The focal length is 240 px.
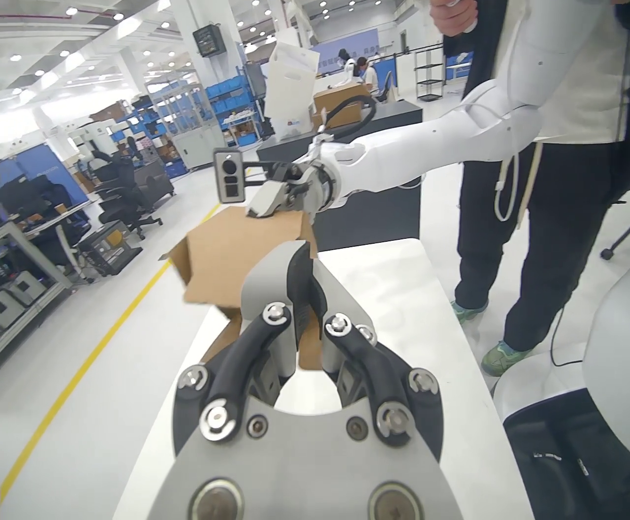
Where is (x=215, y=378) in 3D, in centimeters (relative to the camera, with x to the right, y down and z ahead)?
(-2.8, 3.5, 7.0)

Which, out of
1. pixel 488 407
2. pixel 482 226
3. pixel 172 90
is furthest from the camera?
pixel 172 90

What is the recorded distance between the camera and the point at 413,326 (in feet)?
1.498

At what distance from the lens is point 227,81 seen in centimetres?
591.5

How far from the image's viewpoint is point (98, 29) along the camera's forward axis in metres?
5.034

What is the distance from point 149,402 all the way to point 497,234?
1788mm

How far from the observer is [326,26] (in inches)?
235.47

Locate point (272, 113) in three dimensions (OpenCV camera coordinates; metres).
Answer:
(-0.159, -0.689, 1.063)

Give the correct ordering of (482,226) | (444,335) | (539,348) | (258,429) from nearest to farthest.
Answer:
(258,429), (444,335), (482,226), (539,348)

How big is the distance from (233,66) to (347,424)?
8.094 metres

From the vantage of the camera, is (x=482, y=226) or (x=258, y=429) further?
(x=482, y=226)

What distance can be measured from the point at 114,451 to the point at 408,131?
1714 millimetres

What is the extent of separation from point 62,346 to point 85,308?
442mm

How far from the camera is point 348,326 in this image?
0.281 feet

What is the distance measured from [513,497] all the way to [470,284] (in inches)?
36.71

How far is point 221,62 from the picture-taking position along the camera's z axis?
585.5cm

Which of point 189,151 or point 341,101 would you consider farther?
point 189,151

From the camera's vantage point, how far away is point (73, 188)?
5.570 m

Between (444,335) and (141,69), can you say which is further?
(141,69)

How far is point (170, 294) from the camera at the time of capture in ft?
6.328

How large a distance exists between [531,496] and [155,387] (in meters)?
1.618

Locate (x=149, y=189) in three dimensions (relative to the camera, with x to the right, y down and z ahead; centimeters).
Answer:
(-256.3, -119.4, 372.7)

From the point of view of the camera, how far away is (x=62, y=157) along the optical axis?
5234 mm
